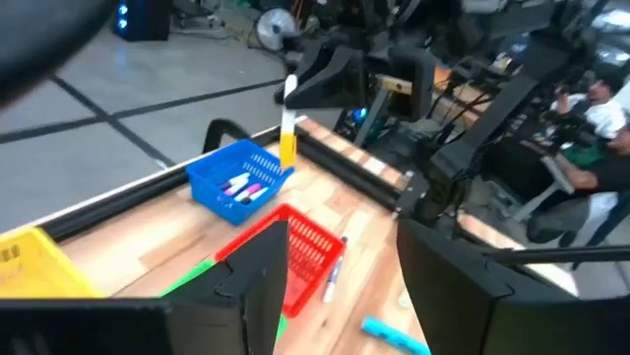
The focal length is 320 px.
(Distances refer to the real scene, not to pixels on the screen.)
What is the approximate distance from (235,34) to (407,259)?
4.64m

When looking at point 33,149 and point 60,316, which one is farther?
point 33,149

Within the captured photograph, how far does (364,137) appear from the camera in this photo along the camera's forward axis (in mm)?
2048

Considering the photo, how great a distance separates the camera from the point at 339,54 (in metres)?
0.29

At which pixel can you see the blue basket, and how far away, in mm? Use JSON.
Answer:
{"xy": [236, 181], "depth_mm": 555}

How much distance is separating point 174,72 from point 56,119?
49.02 inches

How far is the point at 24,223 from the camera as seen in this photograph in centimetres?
124.4

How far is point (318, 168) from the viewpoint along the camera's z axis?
0.71 m

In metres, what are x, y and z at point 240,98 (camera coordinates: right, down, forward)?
(-0.700, -0.758, 2.922)

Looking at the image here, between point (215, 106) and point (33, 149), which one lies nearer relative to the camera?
point (33, 149)

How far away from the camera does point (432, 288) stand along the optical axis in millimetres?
82

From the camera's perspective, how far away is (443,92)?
1.74 m

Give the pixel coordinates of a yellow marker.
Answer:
(286, 141)

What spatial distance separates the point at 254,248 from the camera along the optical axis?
82 millimetres

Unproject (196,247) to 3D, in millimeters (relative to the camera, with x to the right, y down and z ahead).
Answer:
(-164, 90, 434)

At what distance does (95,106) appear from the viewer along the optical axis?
2.04 meters

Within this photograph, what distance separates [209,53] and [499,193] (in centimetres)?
315.3

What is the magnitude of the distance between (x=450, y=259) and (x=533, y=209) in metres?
2.22

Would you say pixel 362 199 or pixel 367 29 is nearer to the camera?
pixel 367 29
